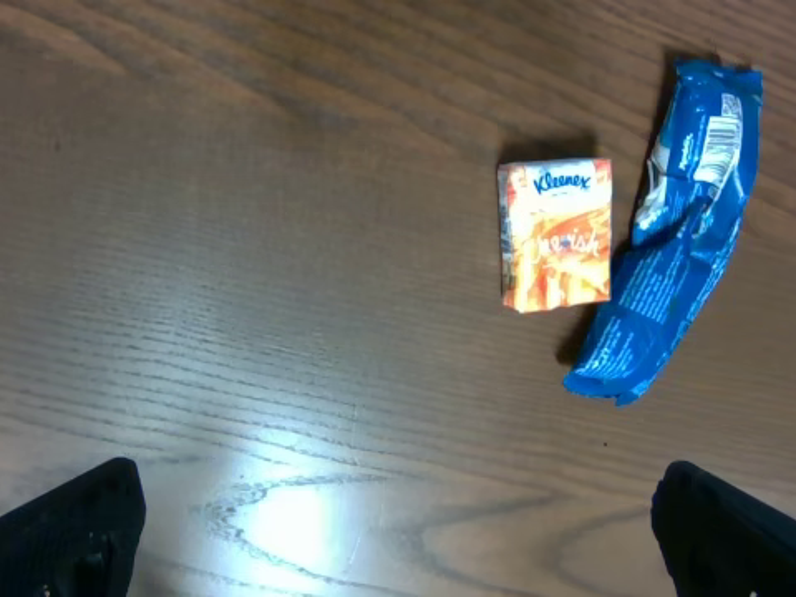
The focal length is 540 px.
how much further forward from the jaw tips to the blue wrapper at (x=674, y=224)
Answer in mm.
204 mm
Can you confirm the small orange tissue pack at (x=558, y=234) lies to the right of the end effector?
yes
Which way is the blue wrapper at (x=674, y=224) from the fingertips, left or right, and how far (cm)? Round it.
right: 15 cm
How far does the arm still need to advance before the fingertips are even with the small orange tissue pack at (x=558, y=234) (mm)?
183 mm
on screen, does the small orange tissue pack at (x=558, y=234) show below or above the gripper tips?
above
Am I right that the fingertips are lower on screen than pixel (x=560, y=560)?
no
